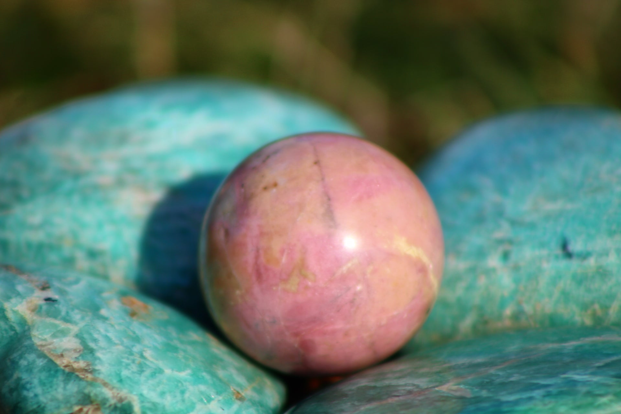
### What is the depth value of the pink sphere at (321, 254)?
Around 12.7 cm.

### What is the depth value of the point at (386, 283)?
Around 13.0 cm.

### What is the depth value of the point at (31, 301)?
Around 13.2 cm.

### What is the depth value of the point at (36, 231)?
Around 15.8 cm.

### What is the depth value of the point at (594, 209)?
Around 14.9 cm.

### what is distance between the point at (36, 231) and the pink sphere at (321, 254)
Best guess: 6.3 cm.

